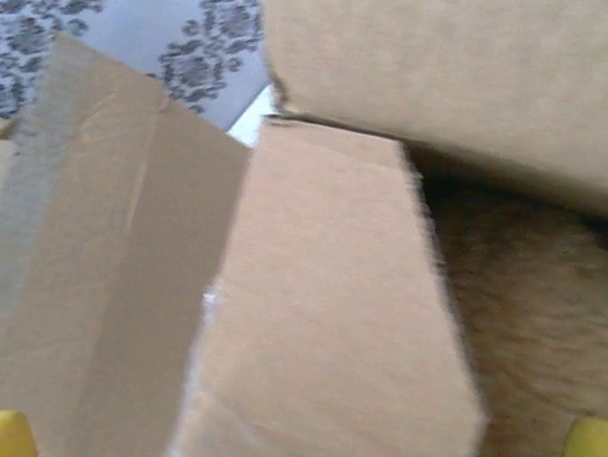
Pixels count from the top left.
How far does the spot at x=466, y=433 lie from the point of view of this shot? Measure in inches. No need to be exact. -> 3
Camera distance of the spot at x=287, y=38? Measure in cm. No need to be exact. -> 10
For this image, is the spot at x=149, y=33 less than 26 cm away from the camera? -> No
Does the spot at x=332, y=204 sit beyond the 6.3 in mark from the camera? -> No
